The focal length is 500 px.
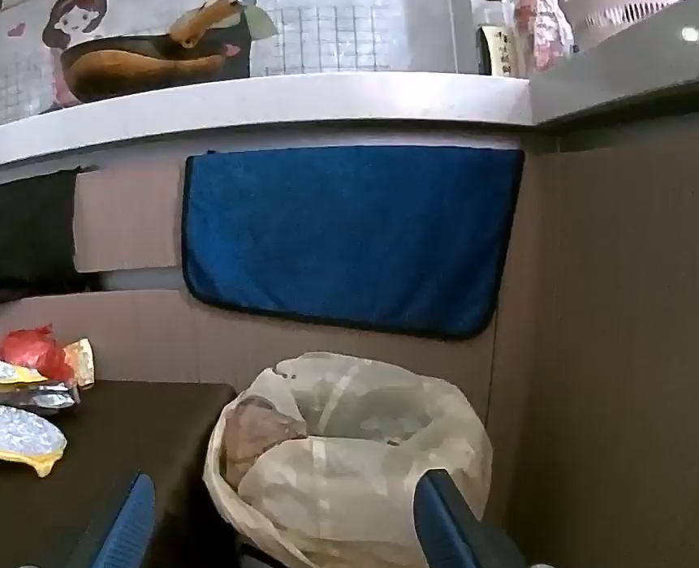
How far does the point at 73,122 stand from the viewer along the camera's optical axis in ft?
1.688

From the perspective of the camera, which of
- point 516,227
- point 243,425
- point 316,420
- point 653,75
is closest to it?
point 653,75

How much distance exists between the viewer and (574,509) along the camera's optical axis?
42.0cm

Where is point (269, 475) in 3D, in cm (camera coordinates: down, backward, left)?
(13.9, -34.2, 5.6)

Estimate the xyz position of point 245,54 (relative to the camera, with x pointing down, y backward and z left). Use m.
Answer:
(-0.541, -1.061, 0.223)

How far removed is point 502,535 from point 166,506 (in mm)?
330

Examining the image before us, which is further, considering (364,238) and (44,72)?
(44,72)

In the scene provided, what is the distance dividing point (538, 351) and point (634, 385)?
21.9 centimetres

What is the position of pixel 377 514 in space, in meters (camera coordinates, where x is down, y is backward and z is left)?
(0.159, -0.322, -0.023)

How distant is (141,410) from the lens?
1.648 ft

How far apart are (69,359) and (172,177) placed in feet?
0.869

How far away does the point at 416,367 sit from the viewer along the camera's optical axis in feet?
1.938

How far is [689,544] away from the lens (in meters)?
0.235

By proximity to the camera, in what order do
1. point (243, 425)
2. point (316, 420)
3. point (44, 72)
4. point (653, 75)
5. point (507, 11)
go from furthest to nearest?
point (44, 72) > point (507, 11) > point (316, 420) > point (243, 425) > point (653, 75)

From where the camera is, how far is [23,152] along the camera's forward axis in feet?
1.710

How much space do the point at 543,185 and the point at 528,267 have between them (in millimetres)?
98

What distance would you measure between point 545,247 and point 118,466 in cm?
49.9

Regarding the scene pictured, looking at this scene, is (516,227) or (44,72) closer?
(516,227)

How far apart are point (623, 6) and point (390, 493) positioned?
527 mm

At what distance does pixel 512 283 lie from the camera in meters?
0.569

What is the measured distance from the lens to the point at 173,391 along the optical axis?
0.563 metres

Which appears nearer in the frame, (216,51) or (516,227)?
(516,227)

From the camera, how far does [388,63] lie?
106.4 centimetres
